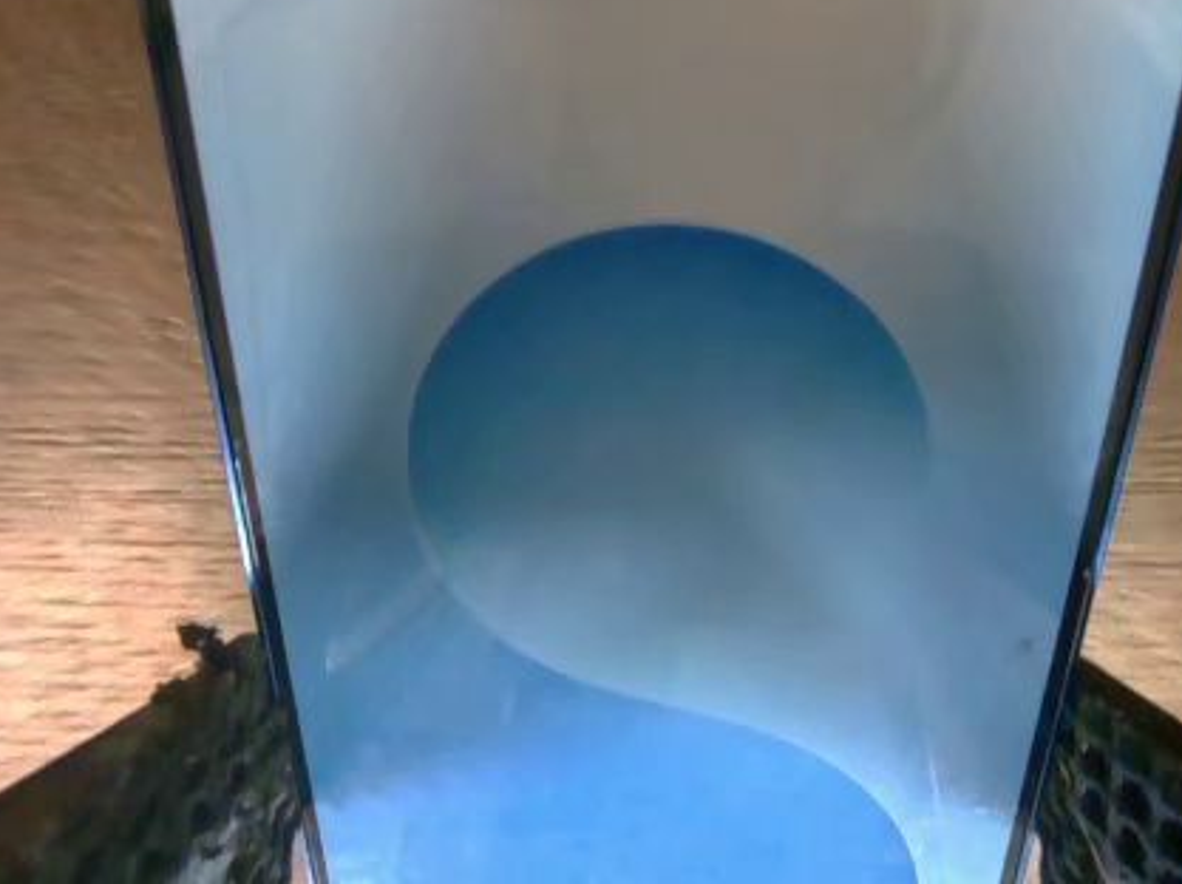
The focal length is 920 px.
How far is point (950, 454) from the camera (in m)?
0.074
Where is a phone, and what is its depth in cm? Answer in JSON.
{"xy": [684, 151], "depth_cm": 6.5}
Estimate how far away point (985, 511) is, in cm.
7.5
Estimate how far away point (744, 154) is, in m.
0.065
